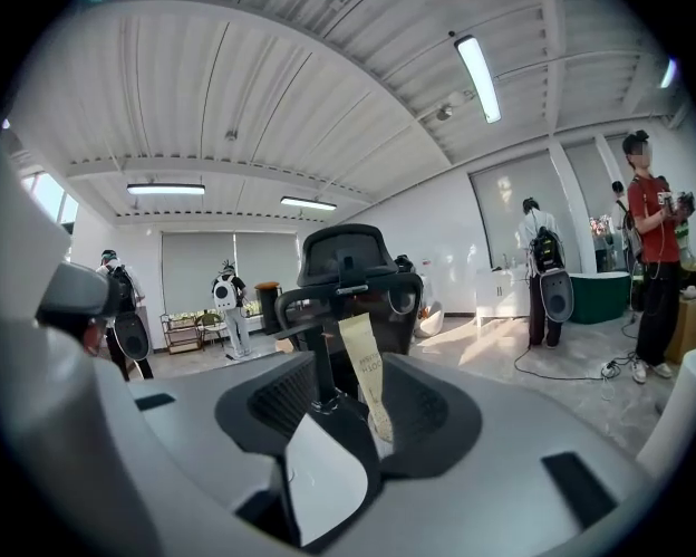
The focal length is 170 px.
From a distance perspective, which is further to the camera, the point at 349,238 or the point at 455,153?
the point at 455,153

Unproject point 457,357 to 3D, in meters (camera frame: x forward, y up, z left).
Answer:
(1.540, -0.868, -1.187)

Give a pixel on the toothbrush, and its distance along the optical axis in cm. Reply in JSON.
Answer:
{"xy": [359, 348], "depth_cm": 17.6}

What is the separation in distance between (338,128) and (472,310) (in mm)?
3485

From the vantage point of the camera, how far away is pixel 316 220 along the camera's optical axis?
4509 millimetres

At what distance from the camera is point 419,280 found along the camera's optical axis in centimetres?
56.0

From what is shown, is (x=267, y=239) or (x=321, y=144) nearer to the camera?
(x=321, y=144)

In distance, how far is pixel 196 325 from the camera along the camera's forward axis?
272.1cm

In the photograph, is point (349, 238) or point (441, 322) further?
point (441, 322)

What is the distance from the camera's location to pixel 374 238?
565mm

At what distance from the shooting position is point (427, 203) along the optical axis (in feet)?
9.61

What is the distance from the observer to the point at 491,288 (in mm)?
1972

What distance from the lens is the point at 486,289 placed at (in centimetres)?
202.3

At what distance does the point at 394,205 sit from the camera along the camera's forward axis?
3.45 meters

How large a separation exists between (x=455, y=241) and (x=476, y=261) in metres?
0.52

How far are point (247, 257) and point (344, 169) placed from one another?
2.93 m

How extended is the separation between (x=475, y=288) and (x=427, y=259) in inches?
43.82

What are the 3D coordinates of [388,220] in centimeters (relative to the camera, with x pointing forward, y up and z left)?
(360.4, 130.7, -91.6)
